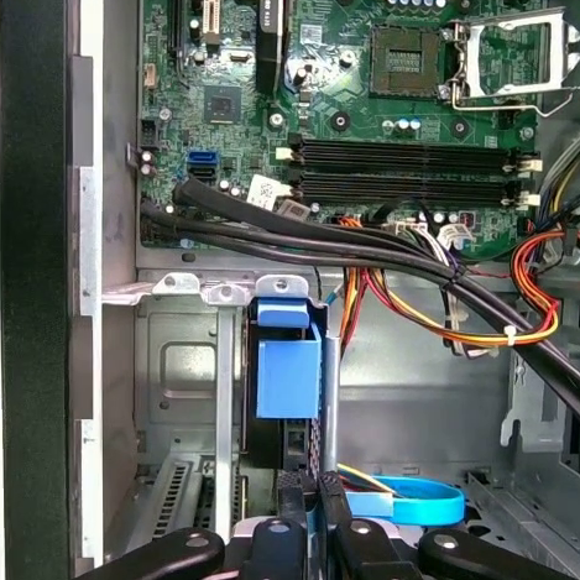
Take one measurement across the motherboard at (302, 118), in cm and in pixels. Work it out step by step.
True size ≈ 24.5 cm
Edge pixels: (139, 115), (535, 124)
Size in pixels = sqrt((535 - 139)^2 + (124 - 115)^2) = 396 px
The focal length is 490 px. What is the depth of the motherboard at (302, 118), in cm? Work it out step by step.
Distance = focal length * true size / size in pixels = 490 * 24.5 / 396 = 30.3 cm
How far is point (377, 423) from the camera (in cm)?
32.9
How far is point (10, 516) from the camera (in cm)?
14.3
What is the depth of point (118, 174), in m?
0.257
